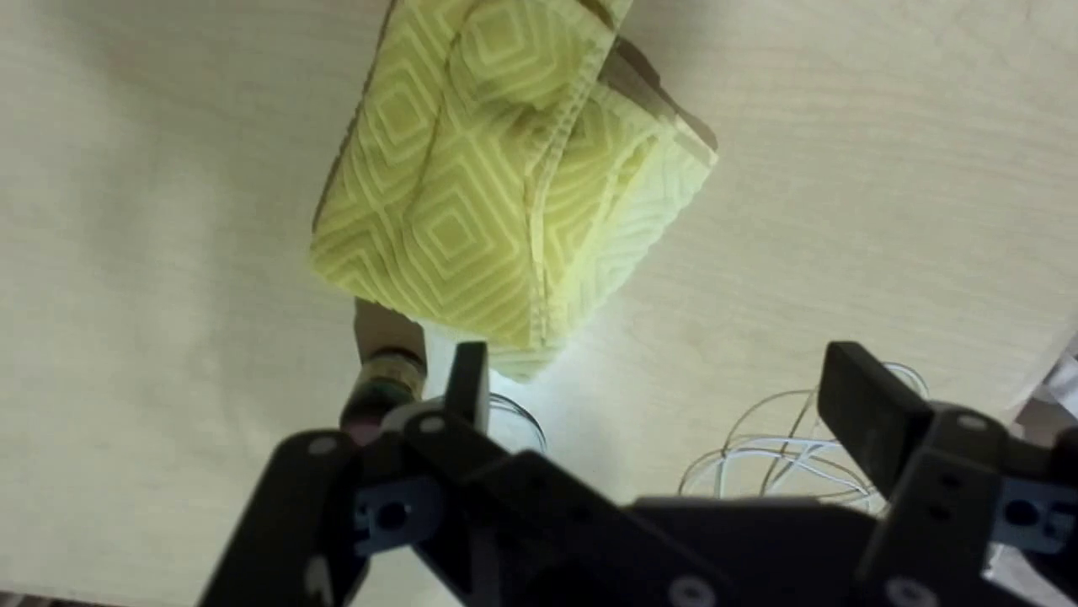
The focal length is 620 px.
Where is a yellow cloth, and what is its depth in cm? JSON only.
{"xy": [522, 169], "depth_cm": 34.9}
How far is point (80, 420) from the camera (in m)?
0.470
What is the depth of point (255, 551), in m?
0.084
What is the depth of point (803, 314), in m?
0.442
